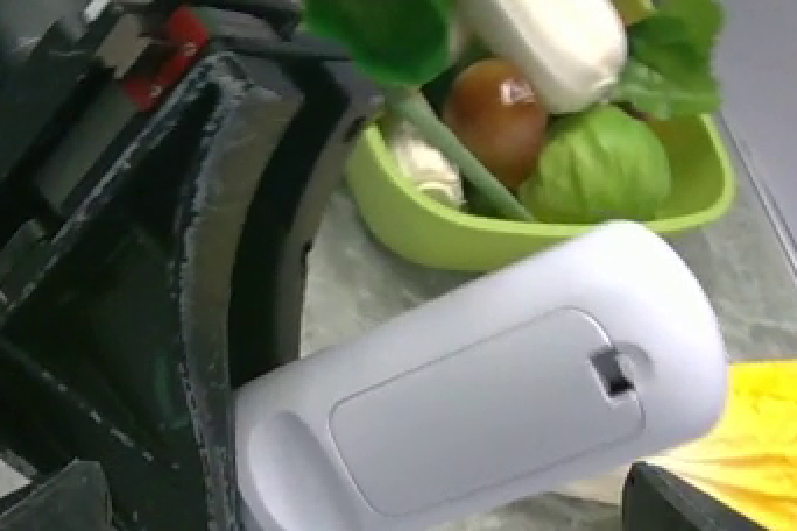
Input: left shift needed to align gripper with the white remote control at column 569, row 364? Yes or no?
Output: no
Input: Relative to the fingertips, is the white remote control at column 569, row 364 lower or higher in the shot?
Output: higher
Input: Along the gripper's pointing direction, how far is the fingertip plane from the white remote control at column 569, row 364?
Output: around 30 mm
